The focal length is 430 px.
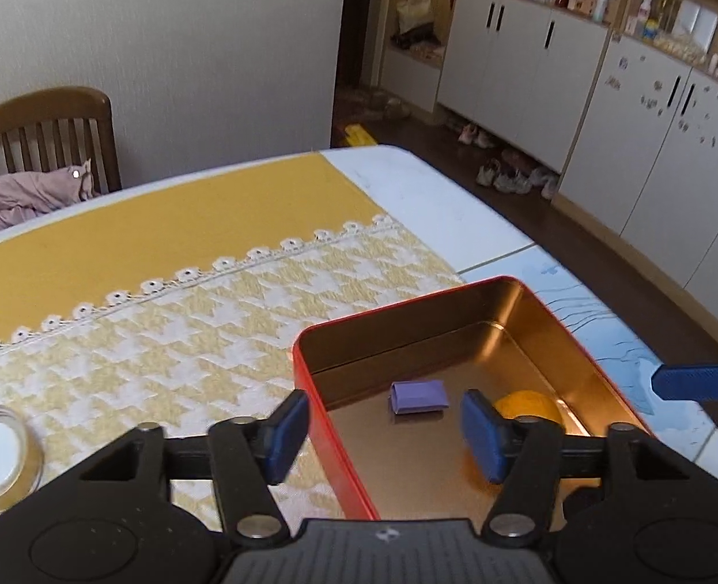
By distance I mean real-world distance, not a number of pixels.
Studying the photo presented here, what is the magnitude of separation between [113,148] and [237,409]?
2.622 feet

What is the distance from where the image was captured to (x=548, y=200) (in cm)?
204.5

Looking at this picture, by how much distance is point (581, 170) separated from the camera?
1.80 metres

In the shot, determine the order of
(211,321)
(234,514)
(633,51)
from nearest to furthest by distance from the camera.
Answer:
1. (234,514)
2. (211,321)
3. (633,51)

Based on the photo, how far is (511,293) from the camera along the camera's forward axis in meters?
0.32

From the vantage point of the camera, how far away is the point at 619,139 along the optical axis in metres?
1.57

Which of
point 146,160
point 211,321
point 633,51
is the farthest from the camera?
point 633,51

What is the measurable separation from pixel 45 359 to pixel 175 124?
0.95 m

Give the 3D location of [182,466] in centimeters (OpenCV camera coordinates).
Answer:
(-4.0, 3.9, 8.6)

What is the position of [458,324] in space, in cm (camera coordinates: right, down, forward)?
(7.9, 2.6, 33.6)

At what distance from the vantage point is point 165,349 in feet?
1.03

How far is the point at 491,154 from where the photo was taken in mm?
2327

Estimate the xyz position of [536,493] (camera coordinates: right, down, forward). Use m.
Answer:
(0.031, 0.036, 0.066)

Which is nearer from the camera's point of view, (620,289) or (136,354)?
(136,354)

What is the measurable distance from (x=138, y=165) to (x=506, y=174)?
5.564ft

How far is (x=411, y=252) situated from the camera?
1.399 ft

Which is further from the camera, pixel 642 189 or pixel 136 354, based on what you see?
pixel 642 189

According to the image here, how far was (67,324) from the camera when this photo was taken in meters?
0.32

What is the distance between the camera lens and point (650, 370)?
0.34 metres

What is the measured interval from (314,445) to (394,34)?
307.0 centimetres

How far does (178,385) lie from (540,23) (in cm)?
219.5

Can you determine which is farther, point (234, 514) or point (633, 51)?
point (633, 51)

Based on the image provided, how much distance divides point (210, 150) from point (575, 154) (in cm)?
161.8
